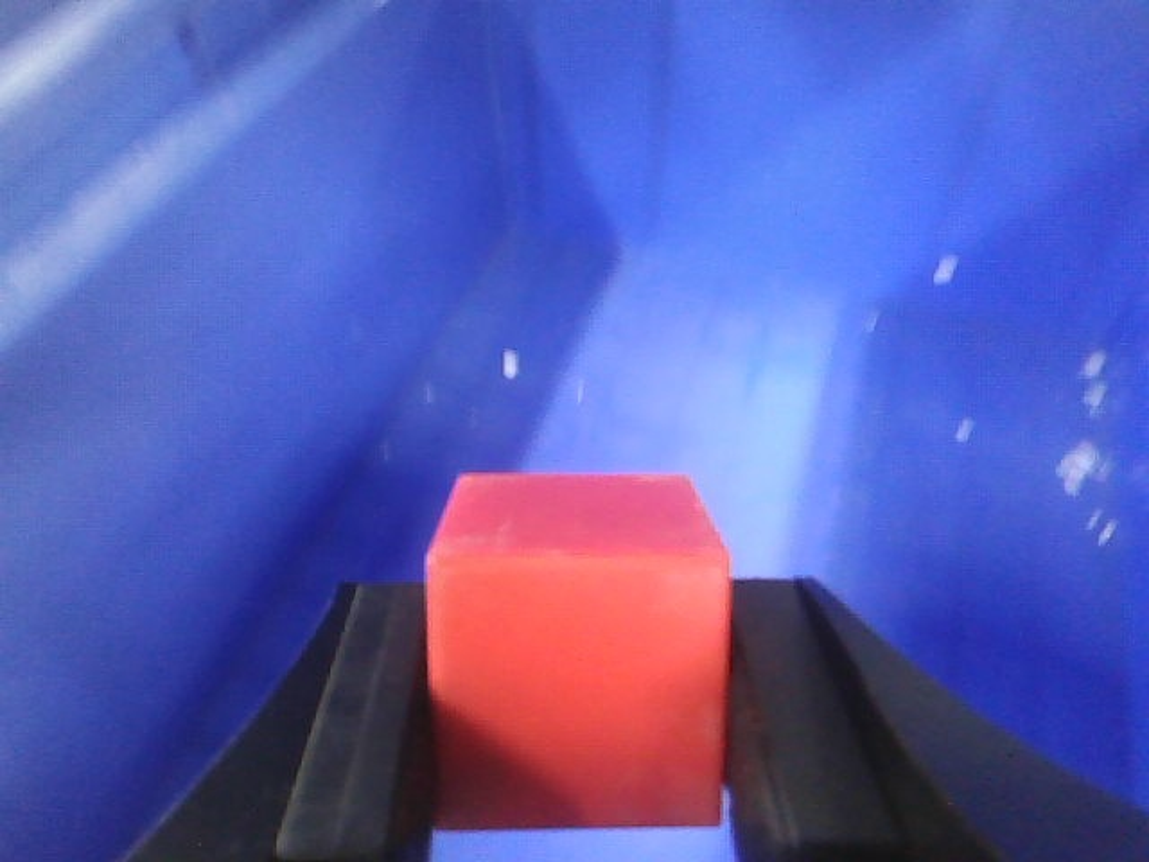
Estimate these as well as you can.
Q: Edge to edge, how wide is the red block at column 580, row 588?
A: About 33 millimetres.
Q: How far is the large blue bin at column 342, row 255 from me, looking through this camera?
A: About 337 millimetres.
